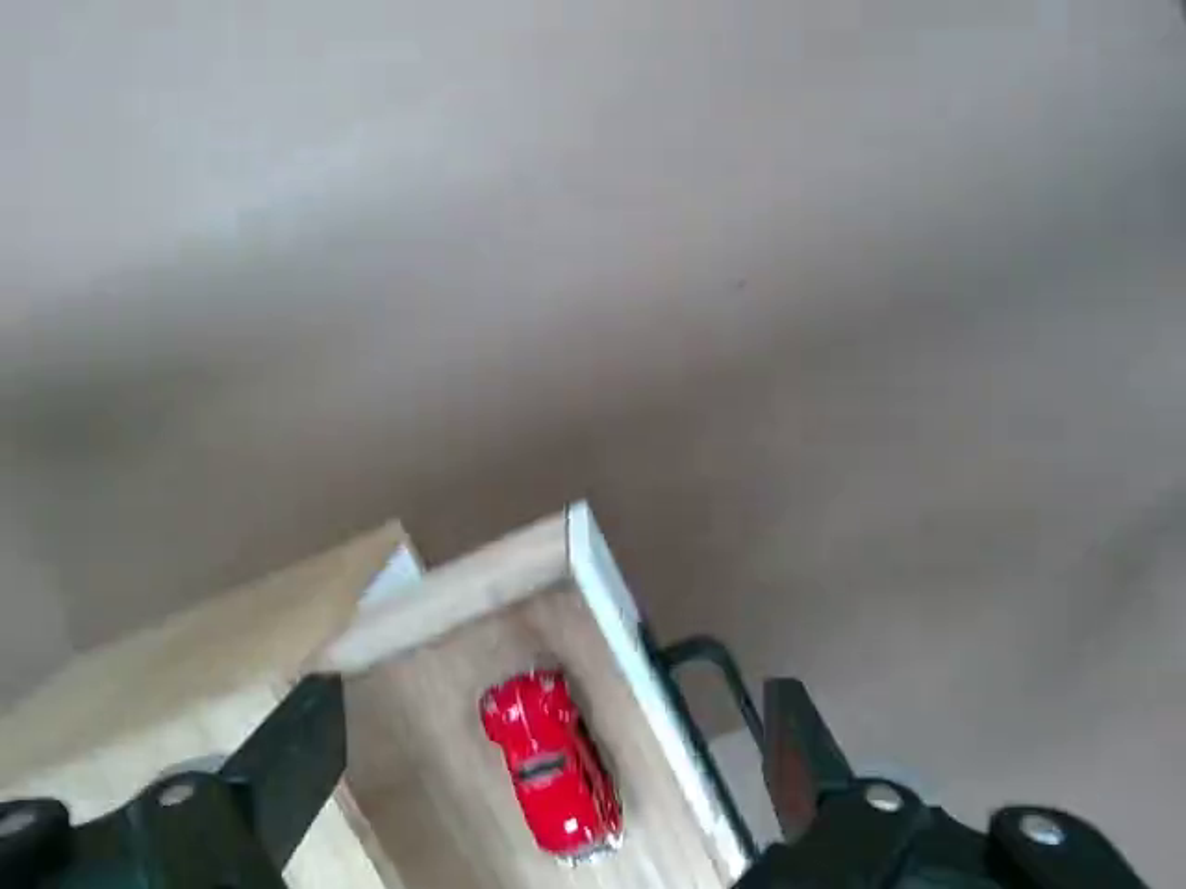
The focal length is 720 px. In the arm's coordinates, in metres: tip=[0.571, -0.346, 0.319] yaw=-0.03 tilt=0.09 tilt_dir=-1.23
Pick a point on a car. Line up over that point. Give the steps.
Car: pixel (555, 763)
Spot straight below the gripper: (575, 430)
Offset right in the picture ≈ -0.011 m
Offset up in the picture ≈ -0.143 m
Picture right, in the arm's axes = (cos(yaw), sin(yaw)) = (cos(-0.03), sin(-0.03)) = (1.000, -0.030)
Picture up, in the arm's axes = (-sin(yaw), cos(yaw)) = (0.030, 1.000)
Move = offset right × picture right + offset up × picture up = -0.011 × (1.000, -0.030) + (-0.143) × (0.030, 1.000) = (-0.015, -0.143) m
Target = tip + move = (0.571, -0.346) + (-0.015, -0.143) = (0.556, -0.489) m
Distance to move = √((-0.015)² + (-0.143)²) = 0.144 m
Lined up before moving (within 0.02 m)? 0.144 ≥ 0.02, so no
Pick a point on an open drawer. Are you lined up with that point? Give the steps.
Open drawer: pixel (454, 741)
Spot straight below the gripper: (575, 430)
Offset right in the picture ≈ -0.065 m
Offset up in the picture ≈ -0.147 m
Picture right, in the arm's axes = (cos(yaw), sin(yaw)) = (cos(-0.03), sin(-0.03)) = (1.000, -0.030)
Picture up, in the arm's axes = (-sin(yaw), cos(yaw)) = (0.030, 1.000)
Move = offset right × picture right + offset up × picture up = -0.065 × (1.000, -0.030) + (-0.147) × (0.030, 1.000) = (-0.069, -0.145) m
Target = tip + move = (0.571, -0.346) + (-0.069, -0.145) = (0.502, -0.491) m
Distance to move = √((-0.069)² + (-0.145)²) = 0.161 m
Lined up (within 0.02 m)? 0.161 ≥ 0.02, so no
